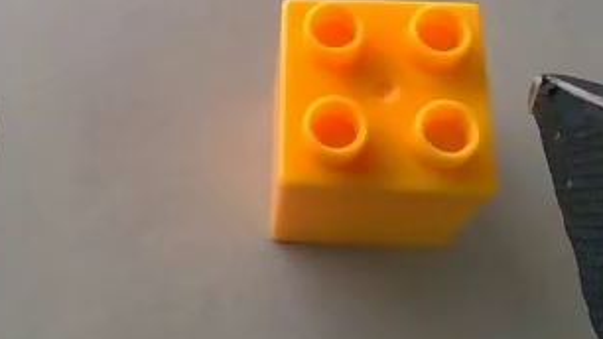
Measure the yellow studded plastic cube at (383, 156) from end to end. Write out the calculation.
Actual size ≈ 4.0 cm
Opposite edges: (383, 0), (383, 243)
Size in the image = 243 - 0 = 243 px
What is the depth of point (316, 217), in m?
0.122
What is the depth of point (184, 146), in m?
0.144
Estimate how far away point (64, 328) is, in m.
0.129
